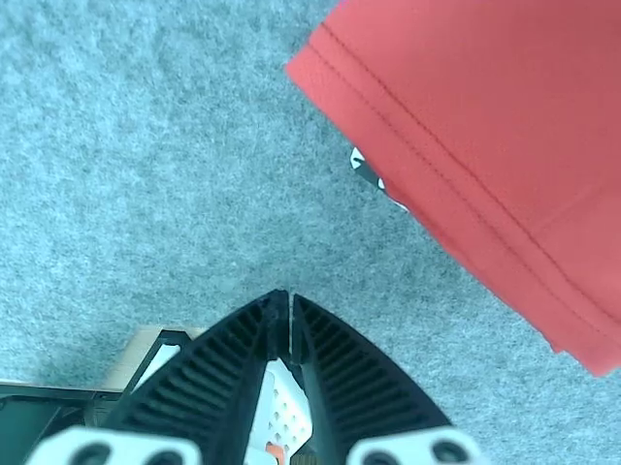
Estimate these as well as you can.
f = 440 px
Prompt: camera distance: pixel (92, 316) less than pixel (539, 177)? Yes or no?
Response: No

Prompt: Now find how far pixel (539, 177) is from pixel (70, 185). Report lengths in inches.
Response: Roughly 7.9 inches in a straight line.

Prompt: Can you tell how far pixel (589, 402) is from the camera, in inches?
Response: Approximately 10.2 inches.

Prompt: Which is closest to the camera between pixel (554, 360) and pixel (352, 113)?
Response: Pixel (352, 113), by the look of it.

Prompt: In three-dimensional space, how far apart are pixel (554, 360) and pixel (32, 227), in inches?
Response: Close to 11.2 inches.

Prompt: 4 inches: is pixel (70, 185) farther than that from the camera? Yes or no?
Response: Yes

Prompt: How far is pixel (32, 227) from me, looking through this camera, in inches?
Response: Estimated at 8.6 inches.

